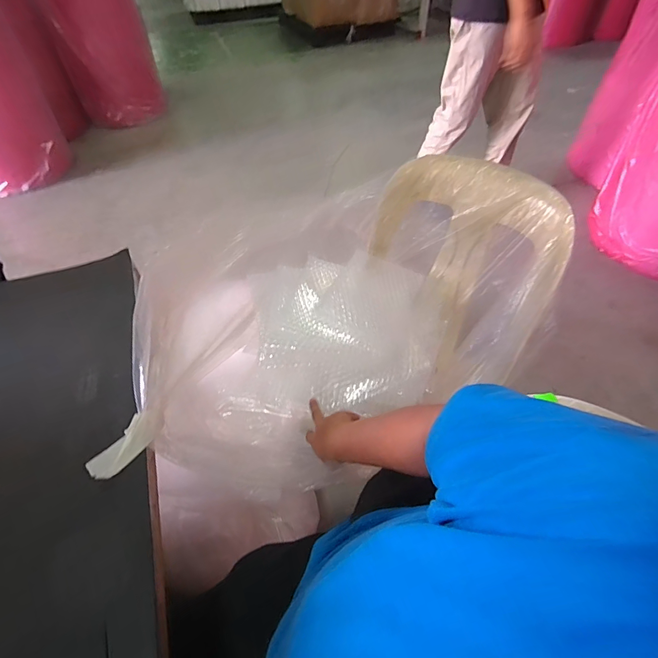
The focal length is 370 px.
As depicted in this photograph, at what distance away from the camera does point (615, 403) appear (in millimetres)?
1235

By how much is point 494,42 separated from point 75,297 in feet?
4.631

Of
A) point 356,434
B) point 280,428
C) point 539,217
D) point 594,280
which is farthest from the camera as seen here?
point 594,280

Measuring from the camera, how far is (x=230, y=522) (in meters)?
0.850

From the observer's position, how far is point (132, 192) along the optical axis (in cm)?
220.7

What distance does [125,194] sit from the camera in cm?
219.9

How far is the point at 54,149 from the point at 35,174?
17.3cm

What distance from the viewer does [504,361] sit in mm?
672

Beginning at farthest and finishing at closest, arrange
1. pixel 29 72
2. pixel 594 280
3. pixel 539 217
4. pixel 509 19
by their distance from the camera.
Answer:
pixel 29 72 > pixel 594 280 > pixel 509 19 > pixel 539 217

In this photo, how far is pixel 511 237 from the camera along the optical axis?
71.0 centimetres

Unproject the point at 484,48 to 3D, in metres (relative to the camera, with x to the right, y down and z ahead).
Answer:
(0.510, -0.918, 1.214)

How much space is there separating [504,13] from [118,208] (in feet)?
6.573

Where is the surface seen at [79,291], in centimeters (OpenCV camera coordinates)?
(-45.0, -6.7, 66.9)

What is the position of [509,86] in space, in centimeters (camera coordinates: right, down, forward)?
(67.4, -90.6, 138.8)

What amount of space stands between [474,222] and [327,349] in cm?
39.4

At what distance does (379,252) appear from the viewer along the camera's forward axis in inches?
34.94

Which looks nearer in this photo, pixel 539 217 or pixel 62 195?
pixel 539 217

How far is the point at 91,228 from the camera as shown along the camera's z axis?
1937mm

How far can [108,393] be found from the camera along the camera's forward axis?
1.732 ft

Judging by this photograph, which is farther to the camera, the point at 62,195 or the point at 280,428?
the point at 62,195

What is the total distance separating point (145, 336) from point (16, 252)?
1.732m

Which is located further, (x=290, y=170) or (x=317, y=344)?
(x=290, y=170)

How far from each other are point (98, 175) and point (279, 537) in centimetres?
239.5
